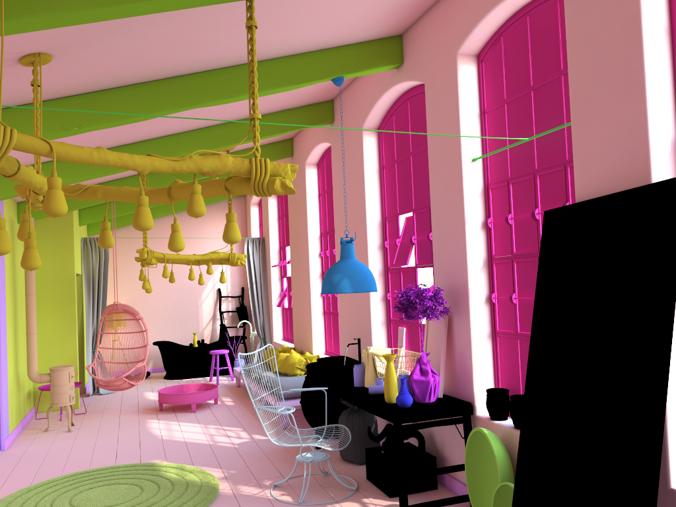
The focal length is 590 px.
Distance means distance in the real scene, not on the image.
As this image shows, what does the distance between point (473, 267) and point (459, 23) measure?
1.94 meters

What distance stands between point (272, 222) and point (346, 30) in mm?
6536

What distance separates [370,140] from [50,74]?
350cm

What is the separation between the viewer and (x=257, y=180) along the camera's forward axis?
307 cm

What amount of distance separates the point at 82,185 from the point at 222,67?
72.4 inches

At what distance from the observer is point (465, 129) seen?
469 cm

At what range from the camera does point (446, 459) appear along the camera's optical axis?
5032mm

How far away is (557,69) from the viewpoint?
12.8 ft

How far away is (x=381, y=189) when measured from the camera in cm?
666

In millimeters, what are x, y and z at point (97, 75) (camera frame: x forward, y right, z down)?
(4346, -1786, -1371)

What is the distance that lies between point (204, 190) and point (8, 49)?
59.0 inches

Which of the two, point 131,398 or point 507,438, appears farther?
point 131,398

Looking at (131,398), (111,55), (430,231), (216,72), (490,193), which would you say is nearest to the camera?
(111,55)

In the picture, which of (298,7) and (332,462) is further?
(332,462)

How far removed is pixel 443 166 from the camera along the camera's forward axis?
4937 mm

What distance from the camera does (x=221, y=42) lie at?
442 centimetres

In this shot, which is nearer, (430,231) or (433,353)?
(433,353)

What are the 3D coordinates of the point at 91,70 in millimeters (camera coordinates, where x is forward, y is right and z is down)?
(4226, -1780, -1366)

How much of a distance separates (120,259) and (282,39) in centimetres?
893

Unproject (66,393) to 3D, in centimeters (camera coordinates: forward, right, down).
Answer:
(765, -355, 175)

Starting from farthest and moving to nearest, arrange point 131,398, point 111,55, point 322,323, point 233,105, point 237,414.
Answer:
point 131,398, point 322,323, point 237,414, point 233,105, point 111,55

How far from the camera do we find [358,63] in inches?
214

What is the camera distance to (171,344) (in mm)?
12151
